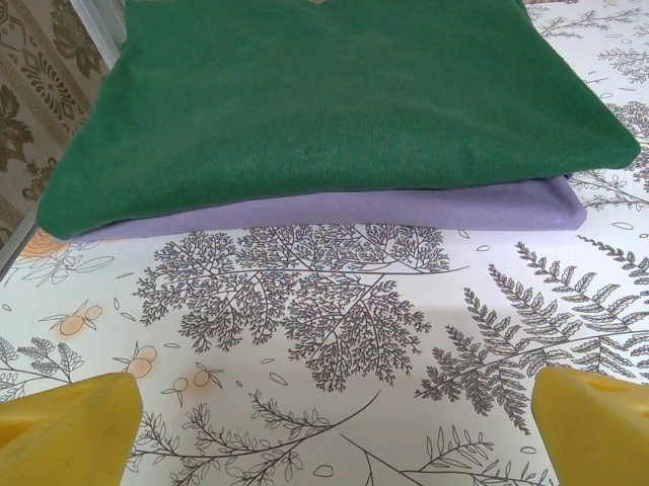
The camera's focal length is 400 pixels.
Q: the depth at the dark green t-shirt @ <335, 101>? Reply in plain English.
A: 19.4 centimetres.
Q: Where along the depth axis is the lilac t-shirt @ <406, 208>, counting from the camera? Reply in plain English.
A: Around 18.8 centimetres.
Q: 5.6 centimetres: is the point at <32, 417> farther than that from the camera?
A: Yes
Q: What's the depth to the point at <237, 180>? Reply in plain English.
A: Around 18.1 centimetres.
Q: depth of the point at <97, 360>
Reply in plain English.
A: Depth: 17.8 centimetres.
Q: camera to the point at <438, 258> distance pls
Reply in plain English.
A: 19.0 centimetres, roughly.
